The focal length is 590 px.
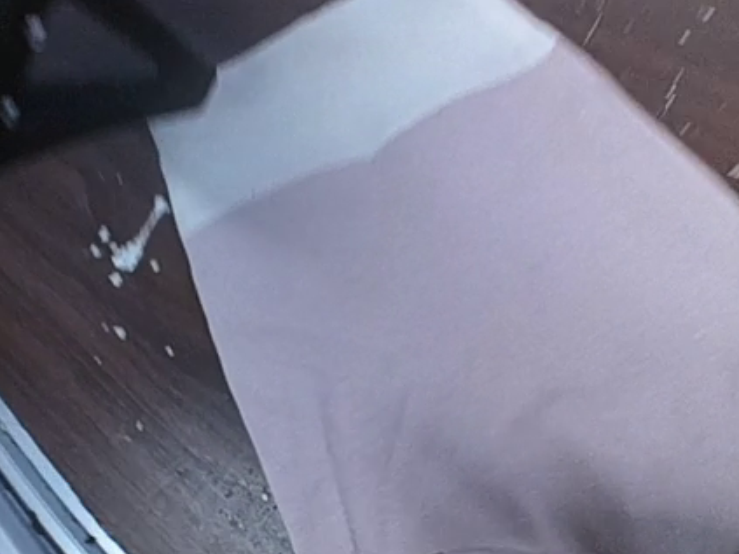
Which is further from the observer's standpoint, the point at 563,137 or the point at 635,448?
the point at 563,137

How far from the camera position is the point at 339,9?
0.226 meters

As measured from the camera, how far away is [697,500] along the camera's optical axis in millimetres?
148

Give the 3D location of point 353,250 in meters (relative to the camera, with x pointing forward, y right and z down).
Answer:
(0.195, -0.005, -0.009)

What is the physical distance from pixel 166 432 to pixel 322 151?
0.113 meters

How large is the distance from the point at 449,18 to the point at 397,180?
0.072 metres

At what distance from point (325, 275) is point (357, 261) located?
1.1 centimetres

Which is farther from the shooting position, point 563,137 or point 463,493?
point 563,137

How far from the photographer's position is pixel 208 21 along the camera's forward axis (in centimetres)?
24.5

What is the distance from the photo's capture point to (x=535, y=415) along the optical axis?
16.7 cm

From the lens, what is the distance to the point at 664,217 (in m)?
0.174

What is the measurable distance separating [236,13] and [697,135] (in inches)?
7.69

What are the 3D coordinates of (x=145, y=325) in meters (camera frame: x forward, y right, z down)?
(0.204, -0.081, 0.018)

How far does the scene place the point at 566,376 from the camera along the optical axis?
0.550 ft

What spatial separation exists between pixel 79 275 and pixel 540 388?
6.96 inches

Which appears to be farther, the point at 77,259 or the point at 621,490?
the point at 77,259

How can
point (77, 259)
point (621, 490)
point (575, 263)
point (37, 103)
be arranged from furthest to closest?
point (77, 259)
point (575, 263)
point (621, 490)
point (37, 103)

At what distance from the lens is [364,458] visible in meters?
0.174

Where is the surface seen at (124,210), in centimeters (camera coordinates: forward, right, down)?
(22.2, -9.7, -2.7)

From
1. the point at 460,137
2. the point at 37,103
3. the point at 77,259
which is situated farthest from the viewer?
the point at 77,259

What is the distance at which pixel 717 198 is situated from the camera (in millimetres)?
172

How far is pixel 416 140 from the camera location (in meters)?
0.201

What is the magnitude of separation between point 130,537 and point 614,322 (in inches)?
6.85
